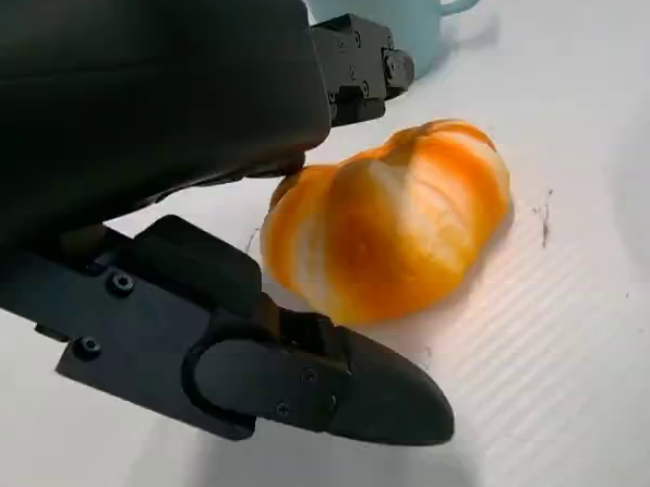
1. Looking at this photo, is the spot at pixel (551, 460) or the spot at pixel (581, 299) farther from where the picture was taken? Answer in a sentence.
Between the spot at pixel (551, 460) and the spot at pixel (581, 299), the greater distance from the camera belongs to the spot at pixel (581, 299).
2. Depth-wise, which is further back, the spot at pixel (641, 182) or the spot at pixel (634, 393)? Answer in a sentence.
As for the spot at pixel (641, 182) and the spot at pixel (634, 393), the farther away is the spot at pixel (641, 182).
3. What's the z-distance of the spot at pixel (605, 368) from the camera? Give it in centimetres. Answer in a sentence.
From the viewpoint of this photo, the spot at pixel (605, 368) is 13.9cm away.
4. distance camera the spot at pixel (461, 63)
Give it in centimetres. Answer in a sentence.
From the lens, the spot at pixel (461, 63) is about 30.4cm away.
